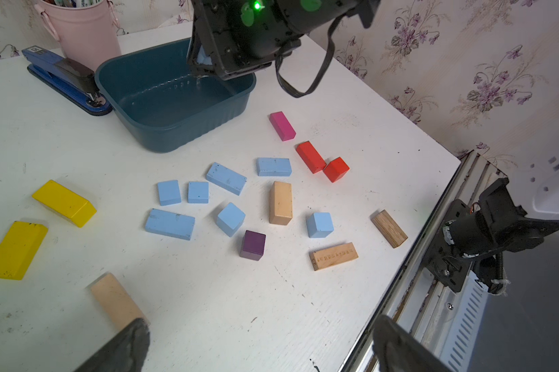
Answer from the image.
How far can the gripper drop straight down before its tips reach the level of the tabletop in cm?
I'd estimate 22.0 cm.
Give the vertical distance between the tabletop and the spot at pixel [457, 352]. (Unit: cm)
Its height is 0.0 cm.
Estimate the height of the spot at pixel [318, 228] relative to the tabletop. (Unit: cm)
Its height is 2.8 cm.
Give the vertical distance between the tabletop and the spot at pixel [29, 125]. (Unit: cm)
It's 0.0 cm up.
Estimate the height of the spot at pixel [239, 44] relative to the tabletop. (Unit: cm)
Its height is 21.1 cm.
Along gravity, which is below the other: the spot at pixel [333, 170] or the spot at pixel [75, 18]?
The spot at pixel [333, 170] is lower.
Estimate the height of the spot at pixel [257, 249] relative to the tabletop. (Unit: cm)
It's 2.8 cm up.
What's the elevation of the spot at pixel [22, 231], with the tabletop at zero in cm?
It's 1.5 cm up.
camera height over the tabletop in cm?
The camera is at 32.5 cm.
